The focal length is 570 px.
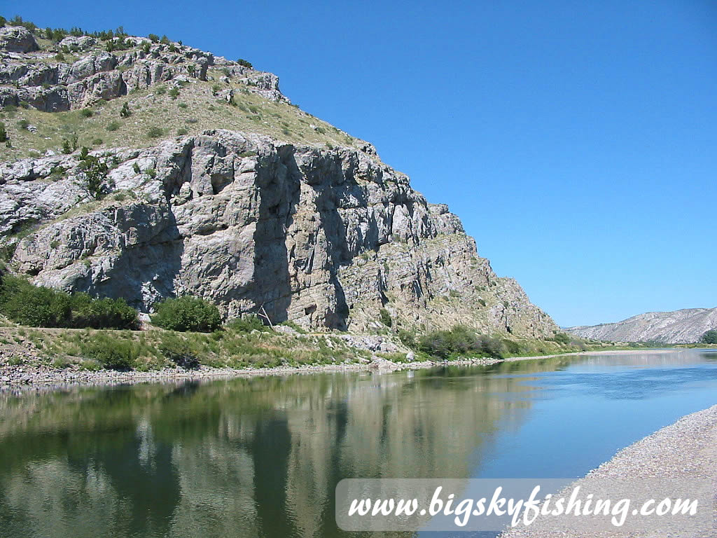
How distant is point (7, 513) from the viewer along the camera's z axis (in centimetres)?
1369

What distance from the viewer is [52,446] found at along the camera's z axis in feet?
68.2

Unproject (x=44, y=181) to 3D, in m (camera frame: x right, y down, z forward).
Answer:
(-33.37, -9.34, 61.09)

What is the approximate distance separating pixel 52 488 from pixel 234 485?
4.92 m

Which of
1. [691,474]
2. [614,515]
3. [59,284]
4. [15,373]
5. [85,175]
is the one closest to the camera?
[614,515]

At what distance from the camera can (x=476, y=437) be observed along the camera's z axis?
2327 centimetres

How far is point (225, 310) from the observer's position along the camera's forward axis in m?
65.0

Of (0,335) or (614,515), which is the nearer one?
(614,515)

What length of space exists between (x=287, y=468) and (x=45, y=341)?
104ft

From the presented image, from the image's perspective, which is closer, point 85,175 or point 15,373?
point 15,373

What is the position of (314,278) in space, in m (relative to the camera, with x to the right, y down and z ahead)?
(-5.80, 1.23, 75.00)

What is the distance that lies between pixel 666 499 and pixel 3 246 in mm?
58345

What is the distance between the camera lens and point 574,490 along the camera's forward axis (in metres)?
15.1

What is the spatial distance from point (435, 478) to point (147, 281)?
1946 inches

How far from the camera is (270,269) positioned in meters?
70.1

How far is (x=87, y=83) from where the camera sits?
79.3m

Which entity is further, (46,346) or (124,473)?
(46,346)

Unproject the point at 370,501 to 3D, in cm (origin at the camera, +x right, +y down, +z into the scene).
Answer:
(30, 598, 1477)

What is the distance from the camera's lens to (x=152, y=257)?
6144 cm

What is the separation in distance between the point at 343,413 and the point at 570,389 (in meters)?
22.6

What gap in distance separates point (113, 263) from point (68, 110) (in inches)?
1339

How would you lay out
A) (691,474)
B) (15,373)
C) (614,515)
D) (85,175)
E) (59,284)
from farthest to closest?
(85,175) → (59,284) → (15,373) → (691,474) → (614,515)

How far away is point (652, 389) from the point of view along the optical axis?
1725 inches
